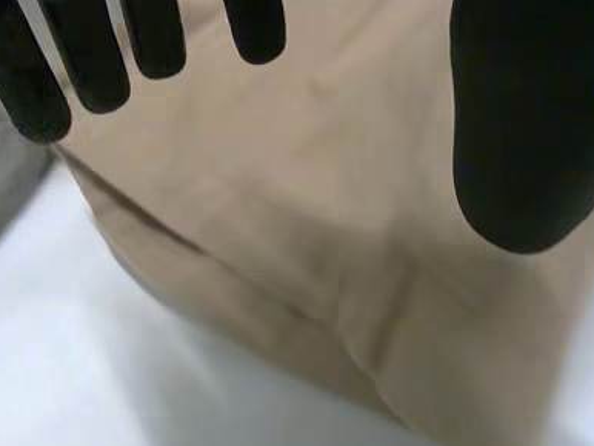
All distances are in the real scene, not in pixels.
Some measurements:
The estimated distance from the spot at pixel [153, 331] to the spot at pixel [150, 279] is 3 centimeters.
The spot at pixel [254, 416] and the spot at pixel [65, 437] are 8 centimeters apart.
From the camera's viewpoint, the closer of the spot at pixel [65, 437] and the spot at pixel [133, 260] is the spot at pixel [65, 437].
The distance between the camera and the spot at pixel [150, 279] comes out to 27 centimeters.
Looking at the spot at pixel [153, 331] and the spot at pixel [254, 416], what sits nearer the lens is the spot at pixel [254, 416].
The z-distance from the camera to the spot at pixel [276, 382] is 20 centimeters.
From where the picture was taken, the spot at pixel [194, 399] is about 21 centimeters away.
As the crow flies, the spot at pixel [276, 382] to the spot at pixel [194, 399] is 3 centimeters.
